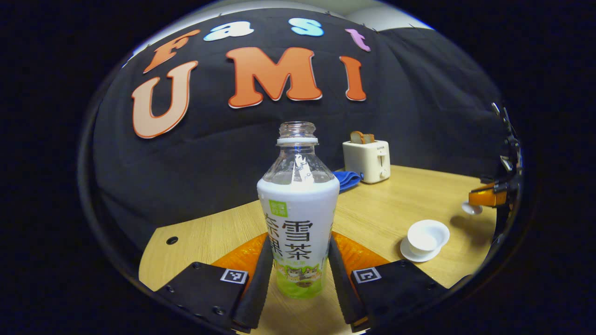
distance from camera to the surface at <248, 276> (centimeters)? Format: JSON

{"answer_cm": 6.5}

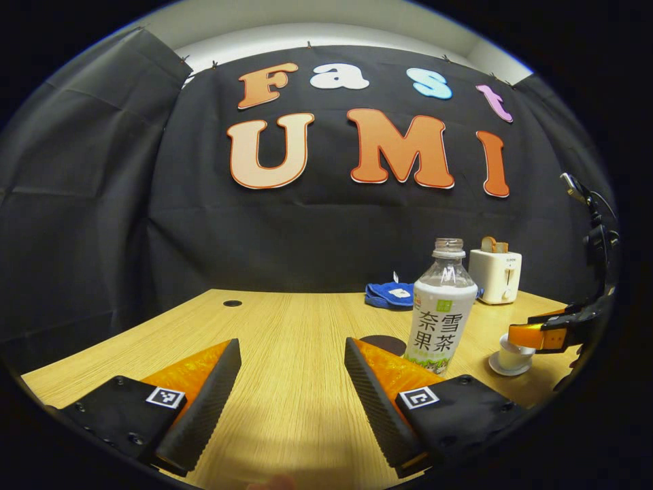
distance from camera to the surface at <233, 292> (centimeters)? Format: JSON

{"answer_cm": 69.3}

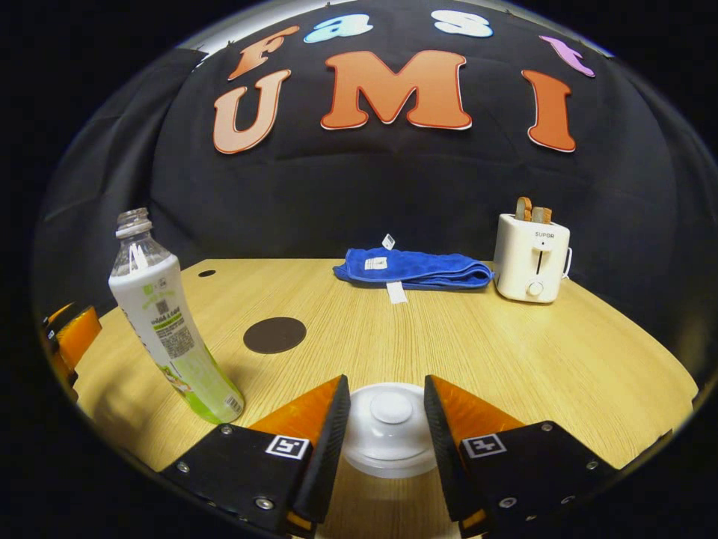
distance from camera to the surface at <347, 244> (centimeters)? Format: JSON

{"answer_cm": 72.3}

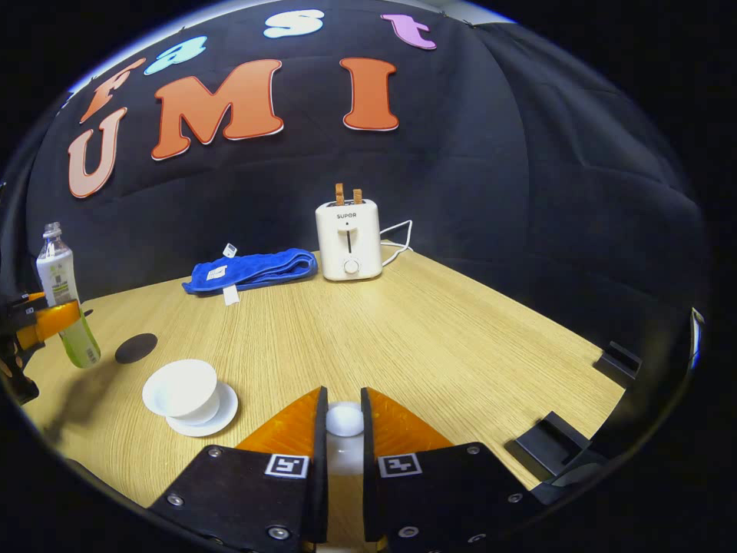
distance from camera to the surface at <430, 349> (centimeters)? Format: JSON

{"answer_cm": 28.9}

